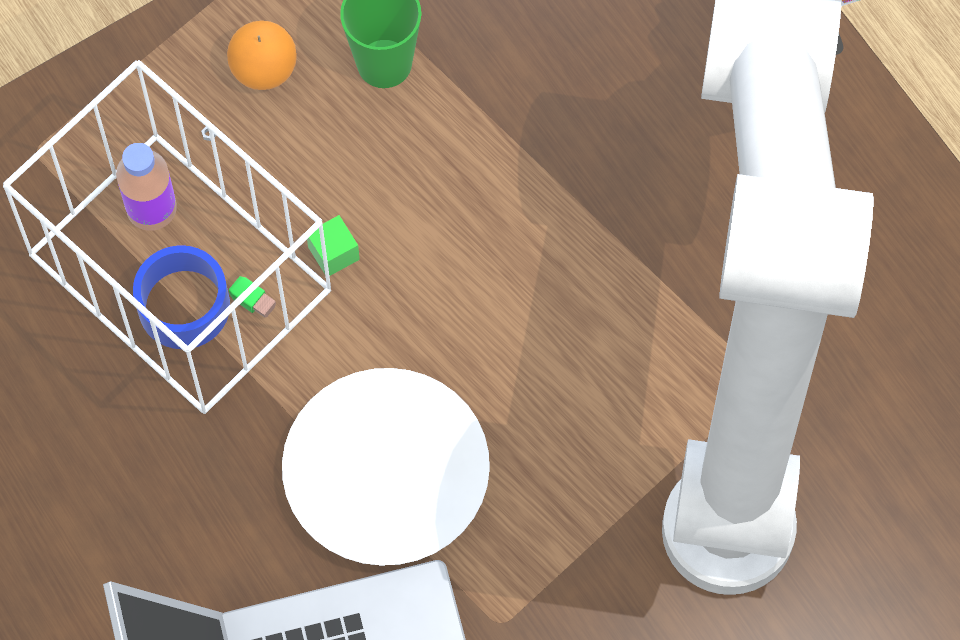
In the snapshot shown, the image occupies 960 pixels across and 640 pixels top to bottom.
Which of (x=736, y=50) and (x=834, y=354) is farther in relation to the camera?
(x=834, y=354)

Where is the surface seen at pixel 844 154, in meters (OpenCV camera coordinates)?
(0.370, -0.168, 2.984)

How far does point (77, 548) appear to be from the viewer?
2836 mm

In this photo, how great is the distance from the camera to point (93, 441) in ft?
9.433

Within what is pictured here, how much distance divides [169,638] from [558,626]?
0.379 m

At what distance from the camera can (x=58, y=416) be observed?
9.464ft

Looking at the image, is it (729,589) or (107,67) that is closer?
(729,589)

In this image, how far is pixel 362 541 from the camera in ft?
9.268

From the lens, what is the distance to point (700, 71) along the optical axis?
3.018 m

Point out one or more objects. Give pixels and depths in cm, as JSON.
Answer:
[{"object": "plate", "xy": [385, 466], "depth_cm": 286.1}, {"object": "cup", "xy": [382, 38], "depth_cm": 302.5}]

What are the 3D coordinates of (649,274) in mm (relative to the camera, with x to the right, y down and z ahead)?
(169, -45, 2937)

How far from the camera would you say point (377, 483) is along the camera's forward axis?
285.4 cm

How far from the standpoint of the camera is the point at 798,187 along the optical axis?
225.5 centimetres

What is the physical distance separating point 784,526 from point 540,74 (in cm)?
58.8

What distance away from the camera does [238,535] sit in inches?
111.83

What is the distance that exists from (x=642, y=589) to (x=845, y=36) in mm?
630

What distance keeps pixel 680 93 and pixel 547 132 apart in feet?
0.470
